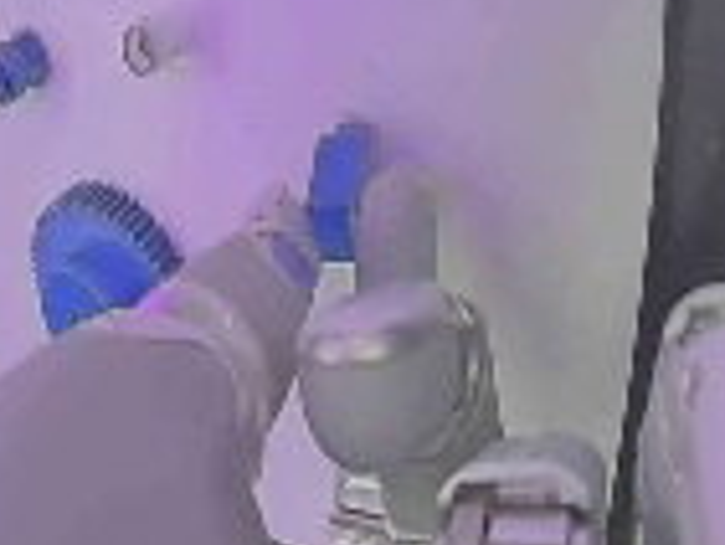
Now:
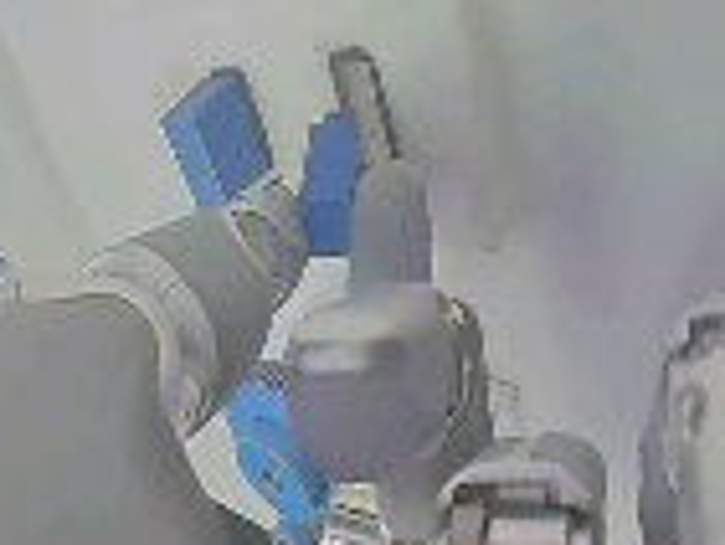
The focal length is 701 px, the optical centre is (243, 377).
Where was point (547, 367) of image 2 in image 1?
[404, 78]
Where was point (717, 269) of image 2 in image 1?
out of view
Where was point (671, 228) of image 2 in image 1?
out of view
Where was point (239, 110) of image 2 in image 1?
out of view
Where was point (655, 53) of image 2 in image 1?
out of view
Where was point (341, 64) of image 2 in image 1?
out of view
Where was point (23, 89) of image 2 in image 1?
out of view
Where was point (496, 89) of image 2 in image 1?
out of view
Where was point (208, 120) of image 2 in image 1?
out of view
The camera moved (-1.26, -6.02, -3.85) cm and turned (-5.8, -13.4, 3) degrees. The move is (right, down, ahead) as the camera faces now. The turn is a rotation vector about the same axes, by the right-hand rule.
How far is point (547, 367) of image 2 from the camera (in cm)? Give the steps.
Same point in image 1: (404, 78)
Lens distortion: too large to triangulate
Depth ≈ 15.3 cm
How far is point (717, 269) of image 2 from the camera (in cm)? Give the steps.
Same point in image 1: out of view, so can't triangulate
Depth ≈ 10.8 cm
